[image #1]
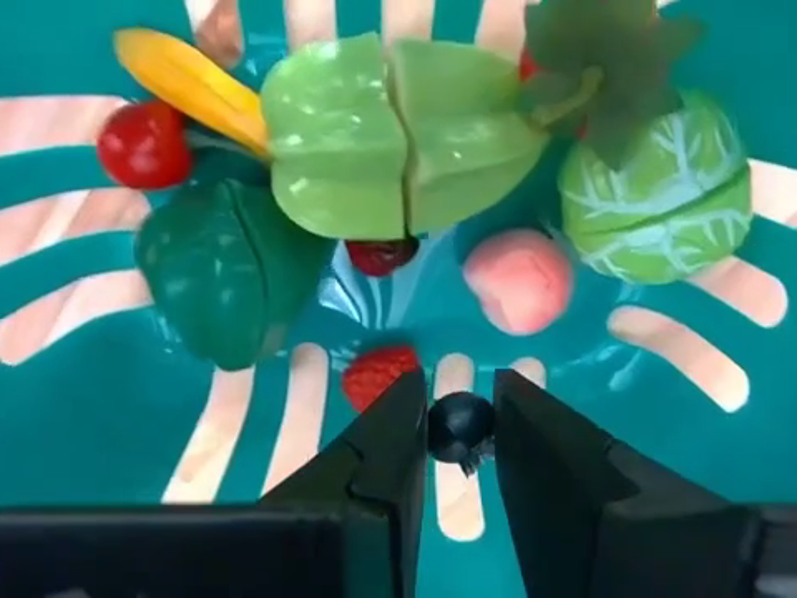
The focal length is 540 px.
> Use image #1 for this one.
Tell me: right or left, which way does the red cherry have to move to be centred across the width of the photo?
right
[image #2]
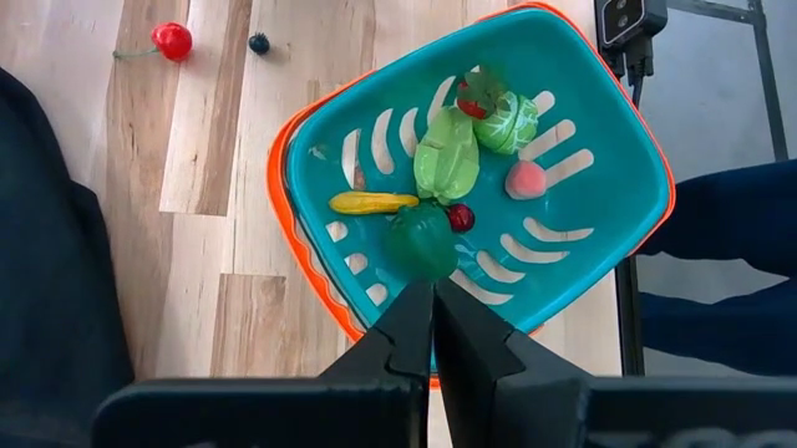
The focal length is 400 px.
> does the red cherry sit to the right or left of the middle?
left
